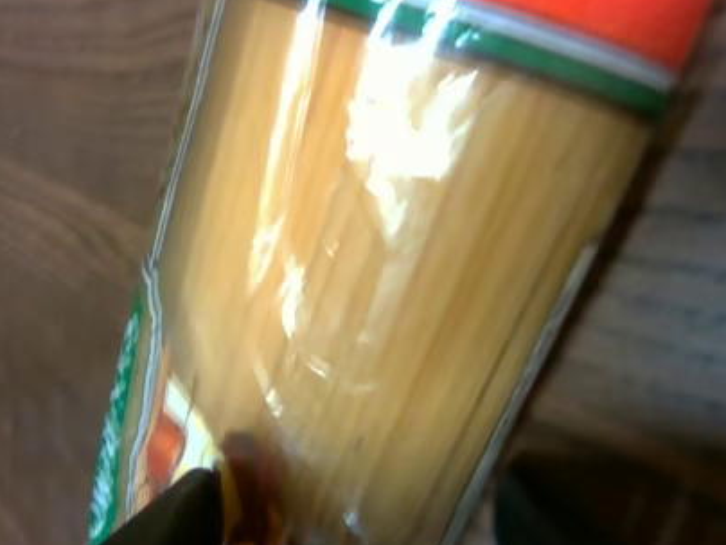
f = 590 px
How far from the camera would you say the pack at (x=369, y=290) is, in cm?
Estimated at 8.2 cm.

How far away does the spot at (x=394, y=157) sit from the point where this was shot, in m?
It's roughly 0.078 m from the lens.

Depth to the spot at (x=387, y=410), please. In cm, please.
Somewhere near 8.6 cm.

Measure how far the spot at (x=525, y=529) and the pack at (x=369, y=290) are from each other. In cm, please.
About 4.0 cm, straight-line.

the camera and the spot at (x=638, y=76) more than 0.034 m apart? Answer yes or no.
Yes

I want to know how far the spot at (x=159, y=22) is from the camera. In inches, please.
Somewhere near 6.4 in.

